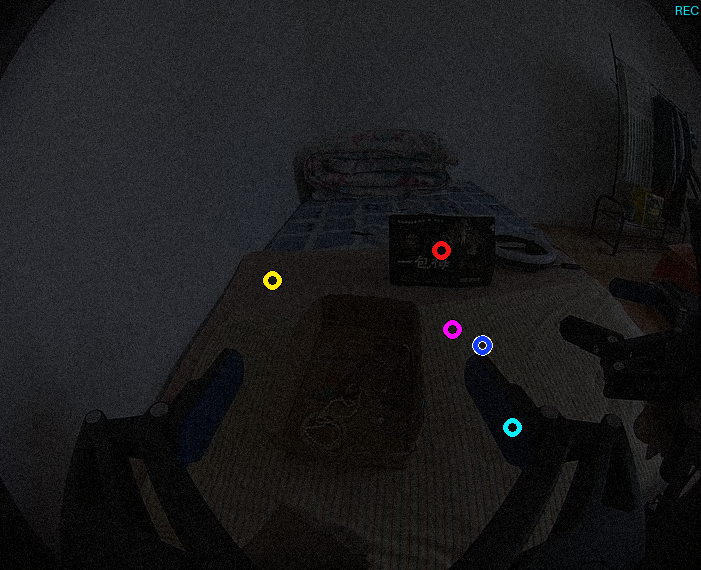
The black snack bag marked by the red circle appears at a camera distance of 548 millimetres.
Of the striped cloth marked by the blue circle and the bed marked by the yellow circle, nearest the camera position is the striped cloth.
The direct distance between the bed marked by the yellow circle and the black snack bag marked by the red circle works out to 394 millimetres.
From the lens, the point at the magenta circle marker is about 448 millimetres away.
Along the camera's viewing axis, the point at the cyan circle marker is 63 millimetres out.
